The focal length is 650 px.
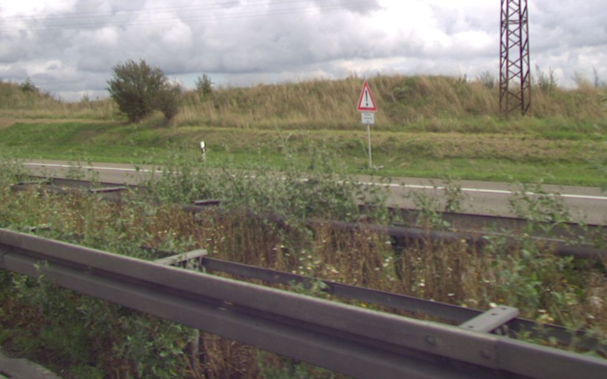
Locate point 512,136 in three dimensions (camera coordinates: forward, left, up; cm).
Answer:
(2192, -717, 177)

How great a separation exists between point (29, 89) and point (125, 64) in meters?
45.5

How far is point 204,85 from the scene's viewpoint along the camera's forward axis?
44.2 m

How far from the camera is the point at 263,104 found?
37682 mm

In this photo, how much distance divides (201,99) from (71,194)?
36.3m

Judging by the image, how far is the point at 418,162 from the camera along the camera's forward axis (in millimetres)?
21539

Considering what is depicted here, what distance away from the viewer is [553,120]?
23750 mm

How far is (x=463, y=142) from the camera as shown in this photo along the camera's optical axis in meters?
21.5

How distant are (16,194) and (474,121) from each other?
2193cm

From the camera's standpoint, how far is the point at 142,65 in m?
36.2

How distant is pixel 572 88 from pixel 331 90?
12.3m

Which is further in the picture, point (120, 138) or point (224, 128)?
point (120, 138)

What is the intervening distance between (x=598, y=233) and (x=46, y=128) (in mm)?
42829

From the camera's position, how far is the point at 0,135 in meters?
46.5

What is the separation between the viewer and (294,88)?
38.2 metres

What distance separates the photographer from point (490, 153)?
793 inches

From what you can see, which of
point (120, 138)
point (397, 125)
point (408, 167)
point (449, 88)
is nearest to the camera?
point (408, 167)

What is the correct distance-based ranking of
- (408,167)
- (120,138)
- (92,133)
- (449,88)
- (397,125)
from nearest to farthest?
(408,167)
(397,125)
(449,88)
(120,138)
(92,133)

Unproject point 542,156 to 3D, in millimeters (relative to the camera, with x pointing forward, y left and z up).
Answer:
(19077, -7118, 966)

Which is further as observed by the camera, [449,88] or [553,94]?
[449,88]

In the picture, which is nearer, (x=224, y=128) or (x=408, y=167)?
(x=408, y=167)

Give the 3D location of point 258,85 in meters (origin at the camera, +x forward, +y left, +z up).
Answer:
(40.50, 2.81, 6.40)

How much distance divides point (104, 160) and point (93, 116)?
50.4ft
